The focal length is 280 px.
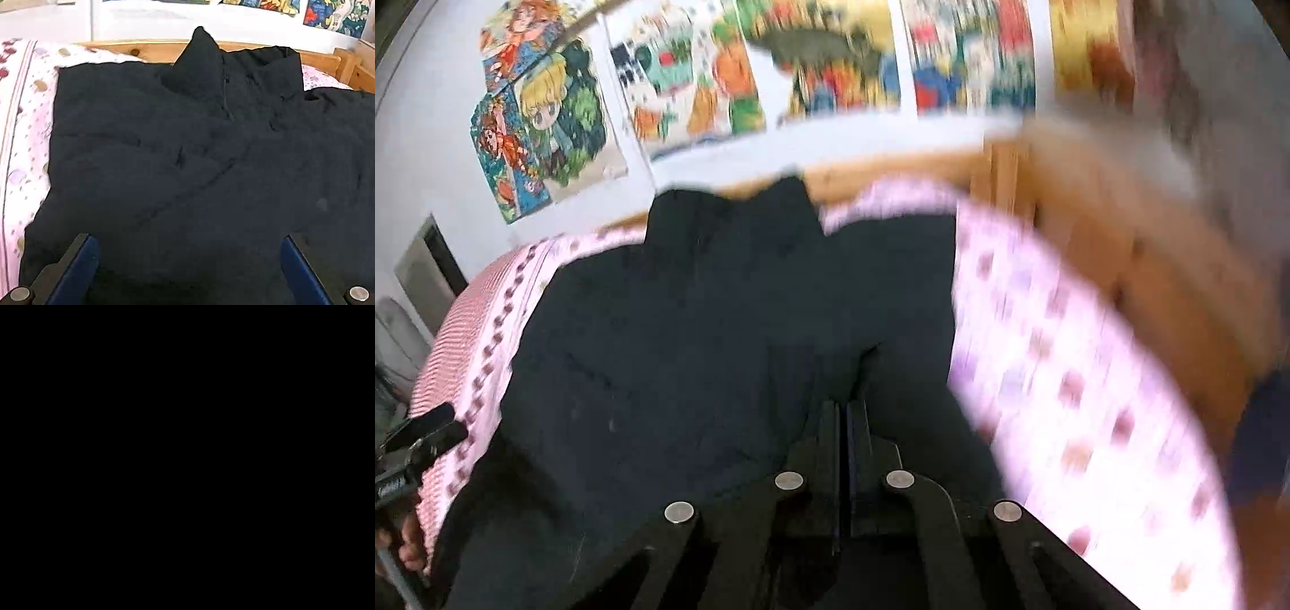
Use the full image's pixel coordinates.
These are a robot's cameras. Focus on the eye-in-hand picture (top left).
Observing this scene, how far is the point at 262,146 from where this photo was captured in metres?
0.34

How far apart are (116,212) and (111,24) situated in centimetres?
50.8

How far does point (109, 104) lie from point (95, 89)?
0.091 ft

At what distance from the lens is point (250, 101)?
40.8 cm

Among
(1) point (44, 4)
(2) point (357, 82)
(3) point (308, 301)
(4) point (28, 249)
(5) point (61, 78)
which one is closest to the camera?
(3) point (308, 301)

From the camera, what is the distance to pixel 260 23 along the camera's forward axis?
2.133ft

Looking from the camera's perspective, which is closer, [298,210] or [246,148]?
[298,210]

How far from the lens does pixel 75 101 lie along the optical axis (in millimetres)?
287

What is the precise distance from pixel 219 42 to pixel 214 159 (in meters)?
0.42

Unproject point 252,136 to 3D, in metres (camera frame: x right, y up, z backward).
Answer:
(0.083, 0.021, -0.353)

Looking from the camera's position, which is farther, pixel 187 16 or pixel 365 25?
pixel 365 25

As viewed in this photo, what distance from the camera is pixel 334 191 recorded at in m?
0.29

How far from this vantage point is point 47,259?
0.18m

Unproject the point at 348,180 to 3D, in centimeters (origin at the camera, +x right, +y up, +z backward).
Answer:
(20.1, -3.3, -30.5)

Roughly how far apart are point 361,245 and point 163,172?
22.0 cm

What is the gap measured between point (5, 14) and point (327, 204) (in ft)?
2.36

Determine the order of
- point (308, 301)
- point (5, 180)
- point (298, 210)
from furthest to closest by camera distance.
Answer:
point (298, 210) → point (5, 180) → point (308, 301)

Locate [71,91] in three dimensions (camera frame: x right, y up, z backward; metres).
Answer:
(-0.133, 0.070, -0.294)

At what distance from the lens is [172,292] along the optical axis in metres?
0.18

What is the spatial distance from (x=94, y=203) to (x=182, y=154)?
0.11 meters

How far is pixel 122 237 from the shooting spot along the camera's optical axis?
0.21m

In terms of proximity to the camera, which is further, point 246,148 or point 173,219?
point 246,148

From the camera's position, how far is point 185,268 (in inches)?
7.92
